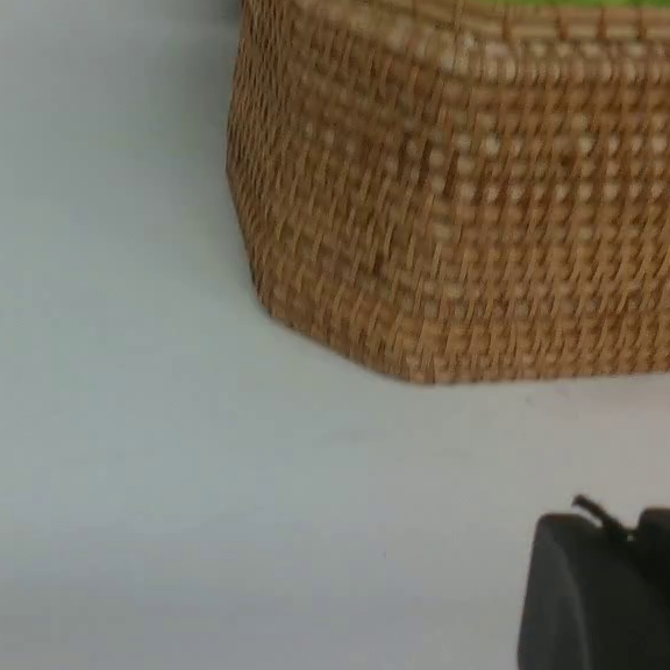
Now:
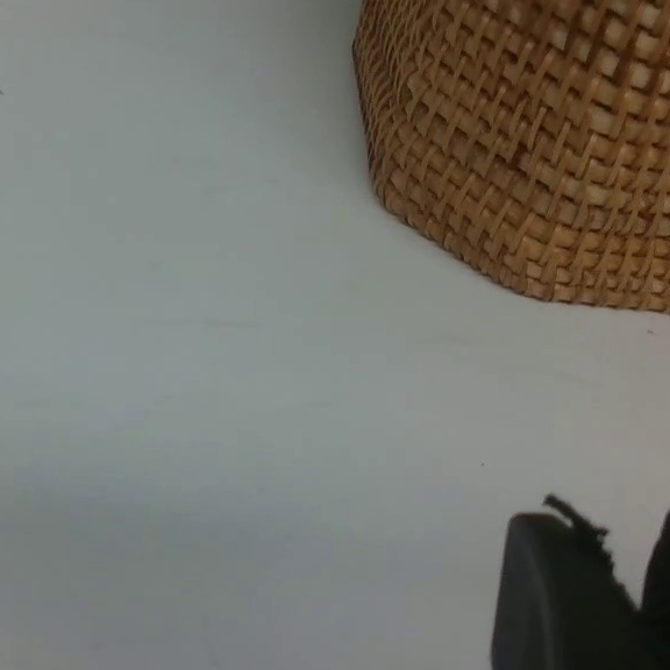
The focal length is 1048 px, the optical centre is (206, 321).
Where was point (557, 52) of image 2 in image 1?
[392, 179]
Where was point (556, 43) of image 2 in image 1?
[390, 171]
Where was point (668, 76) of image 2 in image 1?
[491, 188]
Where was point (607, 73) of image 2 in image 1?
[438, 192]
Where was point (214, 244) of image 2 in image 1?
[118, 383]
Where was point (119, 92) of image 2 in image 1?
[17, 243]
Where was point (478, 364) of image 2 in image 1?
[371, 462]
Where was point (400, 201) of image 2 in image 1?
[285, 311]
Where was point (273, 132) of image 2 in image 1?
[165, 258]
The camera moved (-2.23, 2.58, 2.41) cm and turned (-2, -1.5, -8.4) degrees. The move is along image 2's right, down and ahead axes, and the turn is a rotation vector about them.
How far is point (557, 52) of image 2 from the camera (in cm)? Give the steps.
In image 1: (392, 179)
Lens distortion: small
Without the rotation = (392, 179) rotated by (2, 1.5, 8.4) degrees = (443, 172)
Disparity in y = 172 - 52 = 120 px
Pixels from centre = 172 - 321 = -149 px
Depth = (focal length * move down - pixels from centre * move ahead) / disparity = (1048 * 2.58 - (-149) * 2.41) / 120 = (2703.84 - (-359.09)) / 120 = 3062.93 / 120 = 25.5 cm
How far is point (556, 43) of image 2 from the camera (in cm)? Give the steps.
In image 1: (390, 171)
Lens distortion: small
Without the rotation = (390, 171) rotated by (2, 1.5, 8.4) degrees = (442, 164)
Disparity in y = 164 - 43 = 121 px
Pixels from centre = 164 - 321 = -157 px
Depth = (focal length * move down - pixels from centre * move ahead) / disparity = (1048 * 2.58 - (-157) * 2.41) / 121 = (2703.84 - (-378.37)) / 121 = 3082.21 / 121 = 25.5 cm
